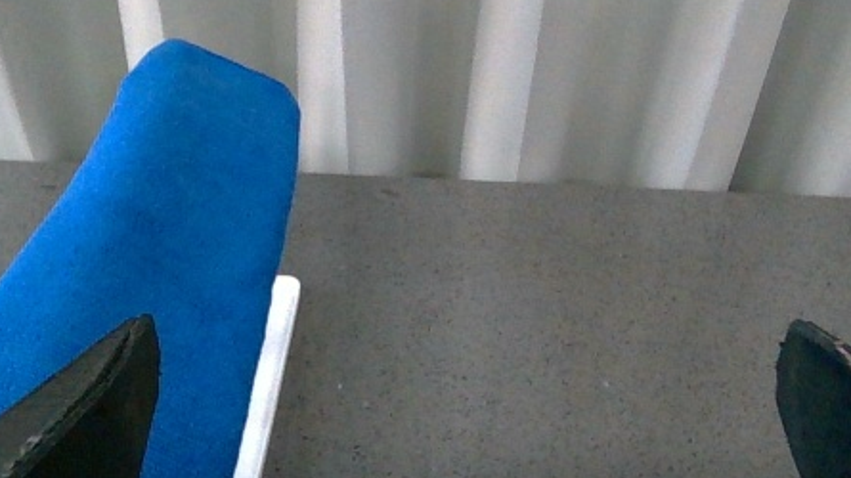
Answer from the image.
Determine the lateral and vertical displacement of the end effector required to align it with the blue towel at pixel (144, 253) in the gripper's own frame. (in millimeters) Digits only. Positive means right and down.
(-113, 114)

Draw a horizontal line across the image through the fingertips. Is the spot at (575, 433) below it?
yes

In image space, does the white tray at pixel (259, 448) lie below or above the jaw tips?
below

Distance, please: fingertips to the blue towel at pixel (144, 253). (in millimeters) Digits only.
247

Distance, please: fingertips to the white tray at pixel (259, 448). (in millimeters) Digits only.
348

